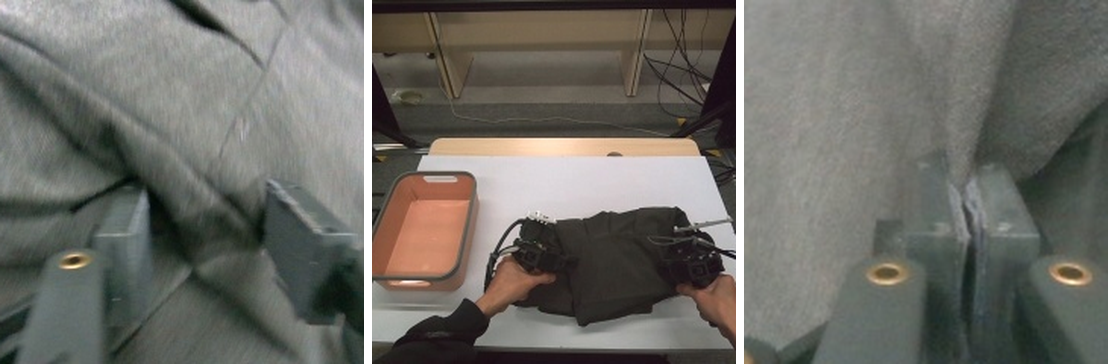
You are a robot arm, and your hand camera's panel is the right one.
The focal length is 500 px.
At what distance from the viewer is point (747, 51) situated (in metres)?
0.142

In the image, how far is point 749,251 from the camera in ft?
0.438

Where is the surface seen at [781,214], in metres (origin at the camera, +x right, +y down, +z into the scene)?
(-0.039, 0.009, 0.132)

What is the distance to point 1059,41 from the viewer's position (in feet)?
0.329

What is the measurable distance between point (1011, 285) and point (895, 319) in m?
0.024

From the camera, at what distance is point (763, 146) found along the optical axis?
0.447 ft

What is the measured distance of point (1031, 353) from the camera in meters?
0.073

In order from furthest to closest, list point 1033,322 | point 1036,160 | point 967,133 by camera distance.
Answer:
point 1036,160, point 967,133, point 1033,322

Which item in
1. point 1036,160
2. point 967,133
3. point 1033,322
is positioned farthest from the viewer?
point 1036,160

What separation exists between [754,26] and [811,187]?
2.10 inches

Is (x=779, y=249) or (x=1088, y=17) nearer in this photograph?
(x=1088, y=17)

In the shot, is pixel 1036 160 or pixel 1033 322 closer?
pixel 1033 322

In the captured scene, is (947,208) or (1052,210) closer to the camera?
(947,208)

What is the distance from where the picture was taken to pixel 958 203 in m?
0.090

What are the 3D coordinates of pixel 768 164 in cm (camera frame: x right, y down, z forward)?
(-4.4, -0.5, 13.5)

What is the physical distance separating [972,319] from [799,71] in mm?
86

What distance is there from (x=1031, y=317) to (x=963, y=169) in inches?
1.34

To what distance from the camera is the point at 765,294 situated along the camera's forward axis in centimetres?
13.1

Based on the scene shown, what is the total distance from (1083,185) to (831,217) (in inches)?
2.84

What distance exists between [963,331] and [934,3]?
7.1cm

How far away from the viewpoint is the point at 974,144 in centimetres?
9.7

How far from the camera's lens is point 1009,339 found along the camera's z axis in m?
0.082

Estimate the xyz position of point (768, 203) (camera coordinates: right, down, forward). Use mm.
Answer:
(-43, 6, 134)
